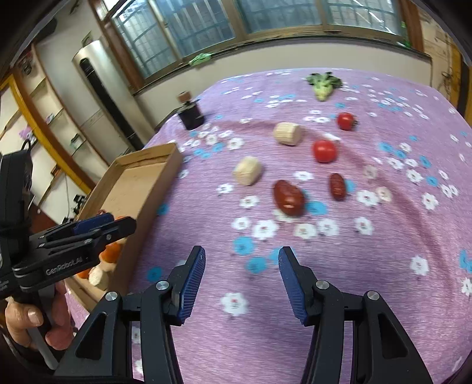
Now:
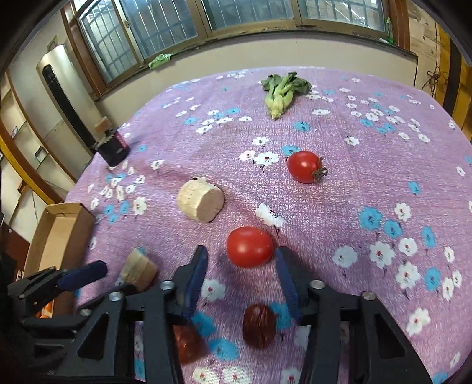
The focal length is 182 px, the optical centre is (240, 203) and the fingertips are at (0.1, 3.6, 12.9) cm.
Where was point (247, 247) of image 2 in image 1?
[324, 147]
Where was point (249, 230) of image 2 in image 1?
[323, 140]
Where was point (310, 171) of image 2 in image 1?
[349, 122]
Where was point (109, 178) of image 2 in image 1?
[195, 133]
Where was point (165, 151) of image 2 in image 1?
[245, 117]
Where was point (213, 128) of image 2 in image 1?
[280, 104]
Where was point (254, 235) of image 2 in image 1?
[326, 143]
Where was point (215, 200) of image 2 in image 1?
[299, 132]
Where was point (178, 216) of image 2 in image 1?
[272, 144]
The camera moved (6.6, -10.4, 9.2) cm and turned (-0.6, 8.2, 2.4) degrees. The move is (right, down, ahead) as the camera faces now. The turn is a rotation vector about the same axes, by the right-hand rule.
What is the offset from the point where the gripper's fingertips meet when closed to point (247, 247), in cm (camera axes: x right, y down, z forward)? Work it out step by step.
In image 1: (324, 147)
Lens distortion: too large to triangulate
Depth ≈ 11.8 cm
Right of the camera = (x − centre x) × depth ÷ focal length = (247 − 240) × 11.8 ÷ 182 = 0.5 cm
Down from the camera = (y − centre y) × depth ÷ focal length = (247 − 203) × 11.8 ÷ 182 = 2.9 cm
Offset = (right, down, depth) − fingertips = (0.5, 2.9, 11.8) − (0.1, 3.6, 12.9) = (0.4, -0.7, -1.1) cm
Is that point where the fingertips would close? yes
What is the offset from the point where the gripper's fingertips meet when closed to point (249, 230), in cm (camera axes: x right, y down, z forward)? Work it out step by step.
In image 1: (323, 140)
Lens distortion: too large to triangulate
Depth ≈ 12.3 cm
Right of the camera = (x − centre x) × depth ÷ focal length = (249 − 240) × 12.3 ÷ 182 = 0.6 cm
Down from the camera = (y − centre y) × depth ÷ focal length = (230 − 203) × 12.3 ÷ 182 = 1.8 cm
Offset = (right, down, depth) − fingertips = (0.6, 1.8, 12.3) − (0.1, 3.6, 12.9) = (0.5, -1.8, -0.6) cm
Is that point where the fingertips would close? no
